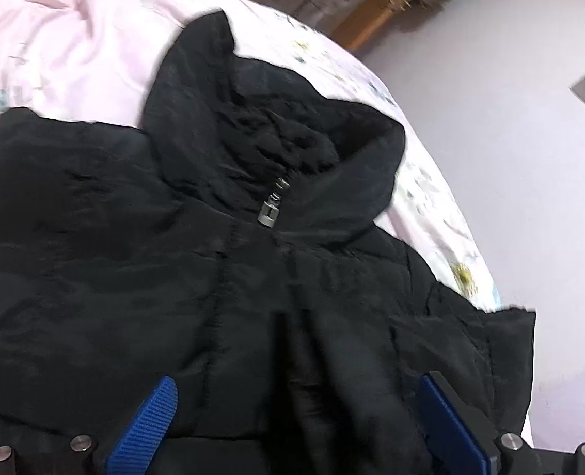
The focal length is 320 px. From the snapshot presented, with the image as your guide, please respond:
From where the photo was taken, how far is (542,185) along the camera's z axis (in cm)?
95.2

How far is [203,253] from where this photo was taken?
0.18 m

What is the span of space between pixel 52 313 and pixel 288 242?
175 mm

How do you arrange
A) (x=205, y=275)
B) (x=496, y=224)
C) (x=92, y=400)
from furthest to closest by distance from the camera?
(x=496, y=224), (x=205, y=275), (x=92, y=400)

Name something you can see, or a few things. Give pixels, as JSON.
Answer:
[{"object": "pink flowered bedsheet", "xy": [59, 43]}, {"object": "folded sleeve", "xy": [454, 356]}]

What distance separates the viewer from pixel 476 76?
51.27 inches

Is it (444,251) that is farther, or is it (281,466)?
(444,251)

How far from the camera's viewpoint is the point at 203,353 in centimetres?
14.9

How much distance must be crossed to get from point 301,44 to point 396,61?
1.47 meters

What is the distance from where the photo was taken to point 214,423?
13.9cm

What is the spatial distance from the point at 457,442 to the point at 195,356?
0.12m

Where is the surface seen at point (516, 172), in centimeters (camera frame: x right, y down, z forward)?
(91.2, -30.5, 106.4)

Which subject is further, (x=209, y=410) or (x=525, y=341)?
(x=525, y=341)

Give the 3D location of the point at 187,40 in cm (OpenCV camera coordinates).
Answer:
(-10.1, -19.5, 25.5)

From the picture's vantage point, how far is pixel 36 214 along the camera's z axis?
13.0 centimetres

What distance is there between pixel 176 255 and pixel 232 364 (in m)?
0.07

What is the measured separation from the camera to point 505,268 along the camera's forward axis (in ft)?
3.37

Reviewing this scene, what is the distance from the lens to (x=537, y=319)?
0.86 meters
